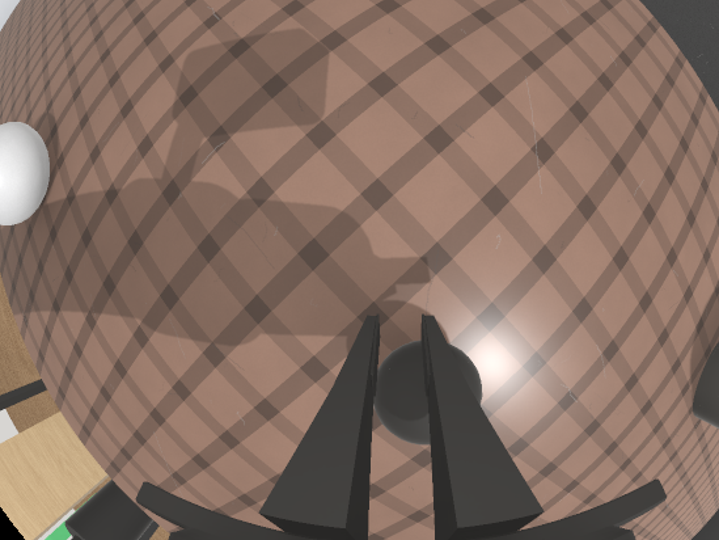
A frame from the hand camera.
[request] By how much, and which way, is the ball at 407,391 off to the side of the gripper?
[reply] 0.2 cm to the right.
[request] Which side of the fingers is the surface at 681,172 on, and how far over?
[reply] 17.7 cm to the right.
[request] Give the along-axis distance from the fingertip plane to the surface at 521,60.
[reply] 7.2 cm.
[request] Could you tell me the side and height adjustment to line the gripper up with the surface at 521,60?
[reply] 6.0 cm to the right and 9.2 cm up.
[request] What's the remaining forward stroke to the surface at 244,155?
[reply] 4.4 cm.
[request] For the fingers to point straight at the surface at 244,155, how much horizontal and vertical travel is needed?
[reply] 6.6 cm to the left and 4.9 cm up.
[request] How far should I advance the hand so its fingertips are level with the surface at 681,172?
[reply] 6.0 cm.
